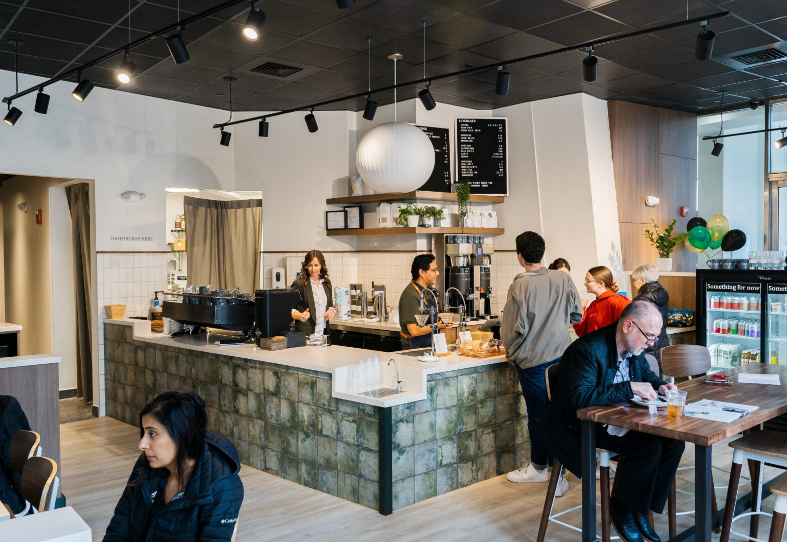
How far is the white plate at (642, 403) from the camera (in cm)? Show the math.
Endpoints: (630, 400), (666, 403)
Actual span ≈ 16.6 cm
Span in the image = √((666 - 630)² + (403 - 400)²) = 36 px
Focal length ≈ 650 px
Distance from the camera = focal length × actual span / span in the image = 650 × 16.6 / 36 = 299.7 cm
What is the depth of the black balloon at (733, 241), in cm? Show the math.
Endpoints: (722, 240), (746, 240)
Actual span ≈ 26.3 cm
Span in the image = 746 - 722 = 24 px
Distance from the camera = focal length × actual span / span in the image = 650 × 26.3 / 24 = 712.3 cm
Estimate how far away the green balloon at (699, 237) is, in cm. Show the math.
Endpoints: (699, 225), (700, 249)
Actual span ≈ 25.4 cm
Span in the image = √((700 - 699)² + (249 - 225)²) = 24 px
Distance from the camera = focal length × actual span / span in the image = 650 × 25.4 / 24 = 687.9 cm
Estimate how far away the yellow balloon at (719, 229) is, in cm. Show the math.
Endpoints: (717, 214), (717, 240)
Actual span ≈ 29.0 cm
Span in the image = 240 - 214 = 26 px
Distance from the camera = focal length × actual span / span in the image = 650 × 29.0 / 26 = 725.0 cm
